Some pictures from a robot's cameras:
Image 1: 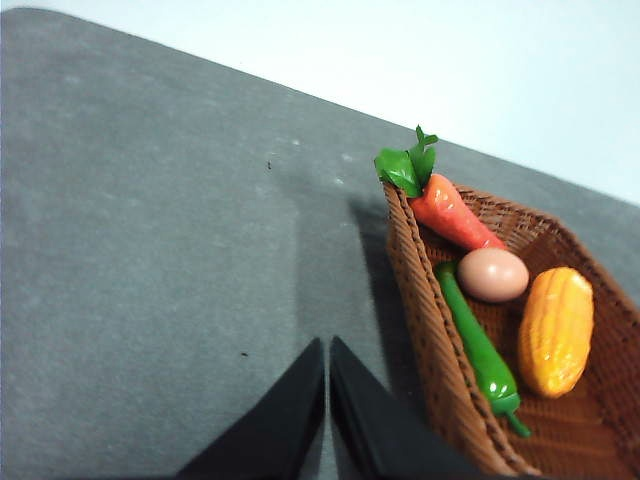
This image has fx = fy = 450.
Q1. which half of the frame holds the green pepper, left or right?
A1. Right

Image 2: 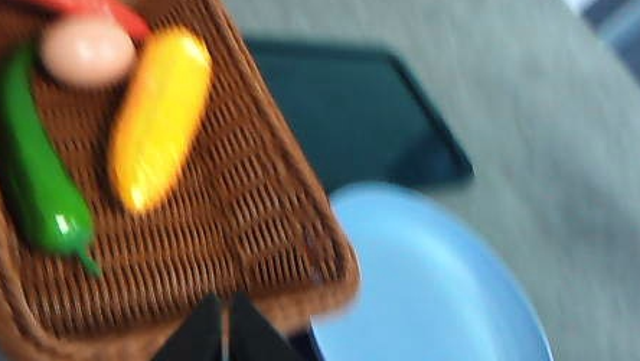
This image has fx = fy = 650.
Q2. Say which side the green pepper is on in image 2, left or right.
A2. Left

